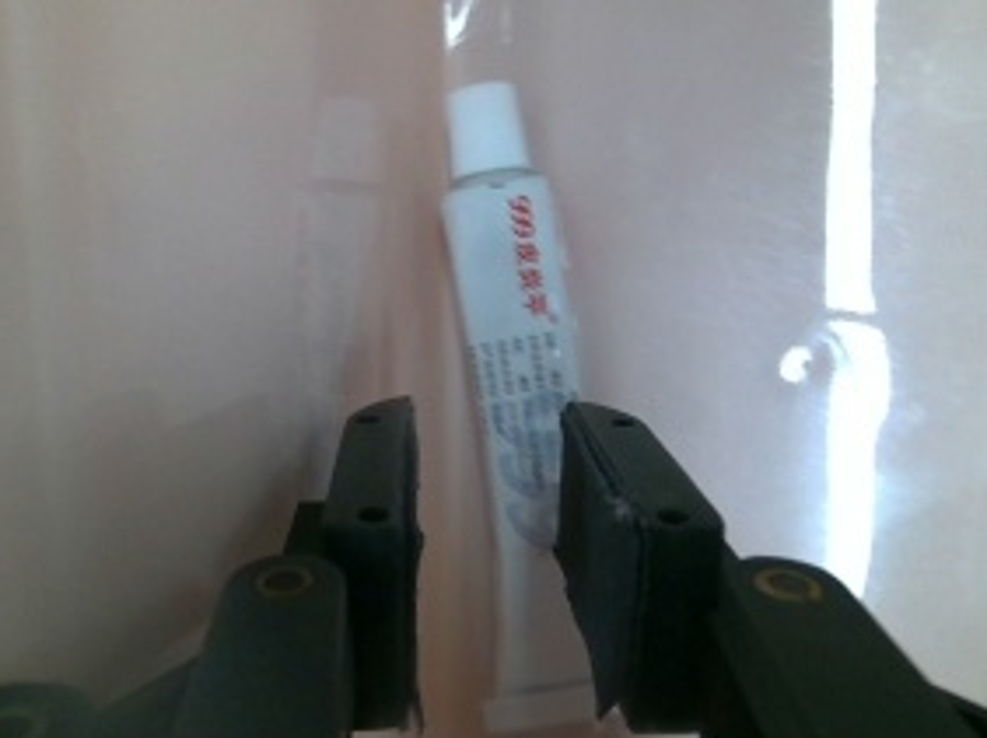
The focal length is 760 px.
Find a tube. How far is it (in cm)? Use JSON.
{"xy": [519, 369], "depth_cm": 14.0}
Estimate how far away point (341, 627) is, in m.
0.065
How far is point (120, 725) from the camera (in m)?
0.060
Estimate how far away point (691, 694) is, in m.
0.078
